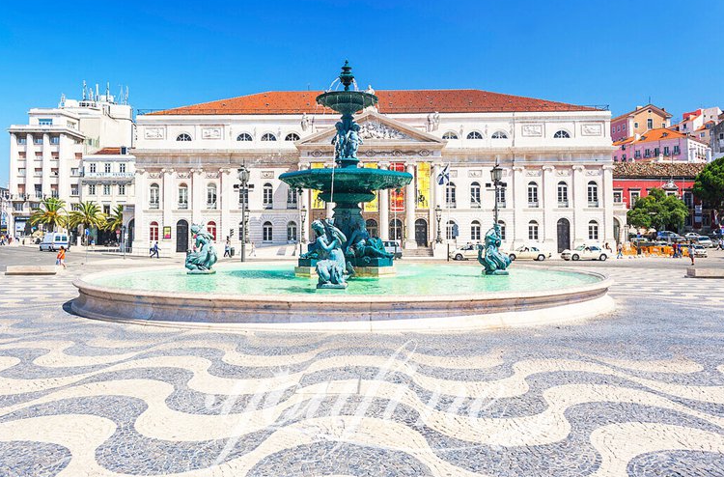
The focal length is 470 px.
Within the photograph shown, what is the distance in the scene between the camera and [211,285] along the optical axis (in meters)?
10.7

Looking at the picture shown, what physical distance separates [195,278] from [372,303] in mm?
6984

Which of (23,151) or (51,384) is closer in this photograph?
(51,384)

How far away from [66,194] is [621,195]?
252ft

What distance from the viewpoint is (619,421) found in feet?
12.0

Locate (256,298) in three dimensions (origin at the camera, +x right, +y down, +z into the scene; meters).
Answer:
(-1.58, 0.90, 7.06)

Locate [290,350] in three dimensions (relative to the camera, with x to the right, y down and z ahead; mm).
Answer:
(-893, 1396, 5843)

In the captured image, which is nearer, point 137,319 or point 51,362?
point 51,362

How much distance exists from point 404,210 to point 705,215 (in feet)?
139

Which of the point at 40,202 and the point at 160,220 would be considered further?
the point at 40,202

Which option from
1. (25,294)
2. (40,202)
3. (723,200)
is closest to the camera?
(25,294)

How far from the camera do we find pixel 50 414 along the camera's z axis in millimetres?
3803

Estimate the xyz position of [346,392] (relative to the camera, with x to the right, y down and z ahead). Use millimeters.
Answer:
(-145, 1405, 4293)

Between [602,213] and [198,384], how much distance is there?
154ft

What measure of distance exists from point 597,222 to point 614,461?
154 ft

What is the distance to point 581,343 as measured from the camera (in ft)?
20.8

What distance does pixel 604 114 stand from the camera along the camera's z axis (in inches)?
1763

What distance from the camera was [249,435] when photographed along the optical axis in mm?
3391

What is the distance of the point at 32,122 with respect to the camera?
2899 inches

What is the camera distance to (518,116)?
45320mm

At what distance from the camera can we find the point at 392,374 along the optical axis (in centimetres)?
486

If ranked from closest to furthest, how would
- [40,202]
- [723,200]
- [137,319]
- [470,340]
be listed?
1. [470,340]
2. [137,319]
3. [723,200]
4. [40,202]

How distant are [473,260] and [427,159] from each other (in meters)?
13.9
